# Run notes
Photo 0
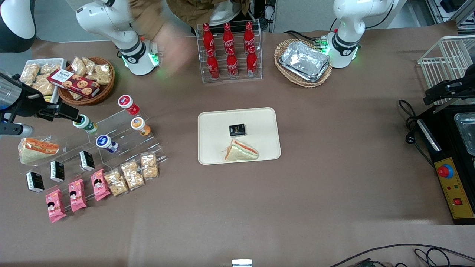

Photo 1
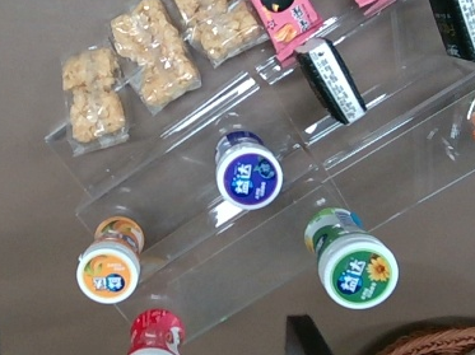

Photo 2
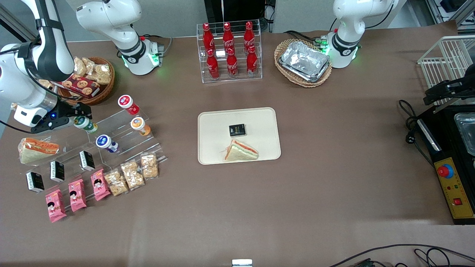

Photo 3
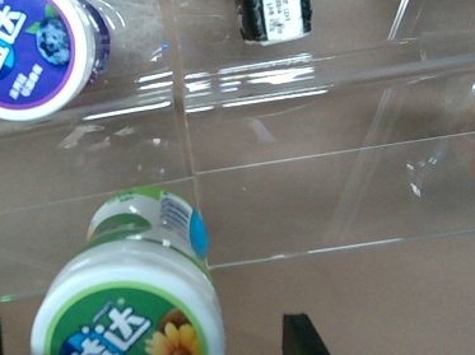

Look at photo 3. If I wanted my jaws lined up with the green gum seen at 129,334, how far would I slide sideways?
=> Left 0.4 cm.
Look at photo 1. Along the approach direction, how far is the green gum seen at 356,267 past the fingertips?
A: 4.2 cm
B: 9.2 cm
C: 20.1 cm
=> C
